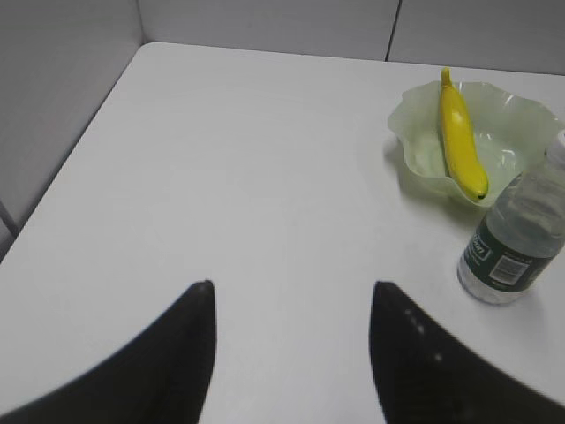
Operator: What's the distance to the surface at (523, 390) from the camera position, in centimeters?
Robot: 7.1 centimeters.
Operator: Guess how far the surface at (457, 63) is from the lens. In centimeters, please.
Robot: 69.2 centimeters.
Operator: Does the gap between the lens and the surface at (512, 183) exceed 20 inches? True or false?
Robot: False.
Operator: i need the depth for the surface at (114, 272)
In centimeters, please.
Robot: 40.3 centimeters.
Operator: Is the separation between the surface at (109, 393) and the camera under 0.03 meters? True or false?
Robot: False.
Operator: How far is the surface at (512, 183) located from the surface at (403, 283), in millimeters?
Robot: 130 millimeters.
